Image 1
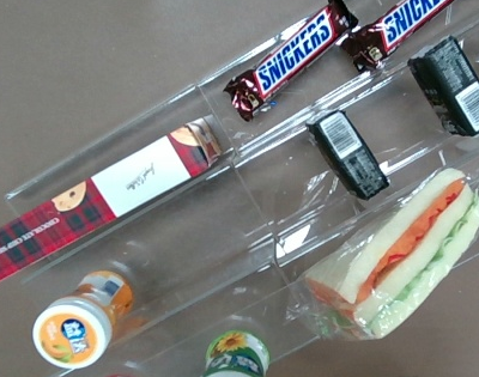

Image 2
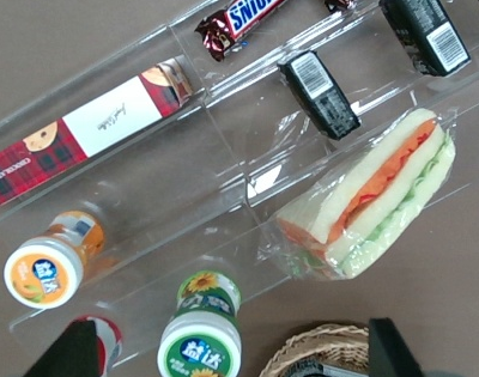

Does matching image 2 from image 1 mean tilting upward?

No.

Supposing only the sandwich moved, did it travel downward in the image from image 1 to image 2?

No.

